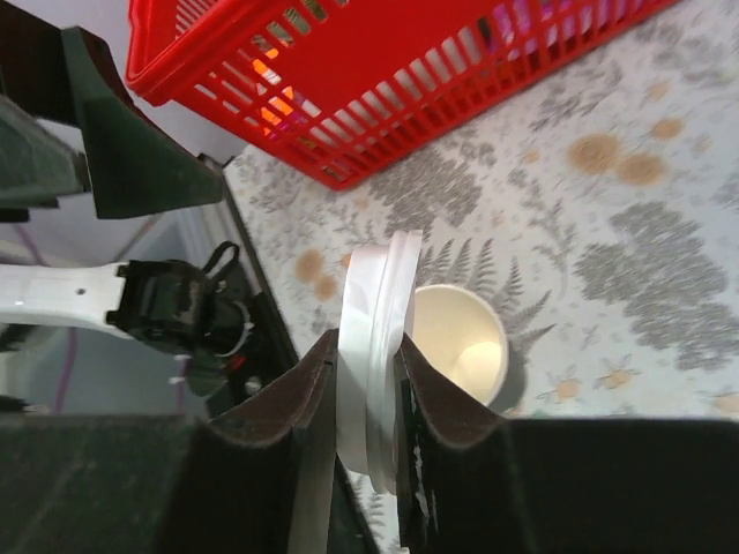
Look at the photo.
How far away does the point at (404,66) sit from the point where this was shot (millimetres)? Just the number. 374
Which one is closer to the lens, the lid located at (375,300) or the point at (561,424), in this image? point at (561,424)
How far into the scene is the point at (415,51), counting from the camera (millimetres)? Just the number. 363
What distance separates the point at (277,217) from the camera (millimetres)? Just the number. 572
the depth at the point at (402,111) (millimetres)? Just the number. 420
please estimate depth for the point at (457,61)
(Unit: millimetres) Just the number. 385
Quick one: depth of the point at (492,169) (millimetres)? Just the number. 429
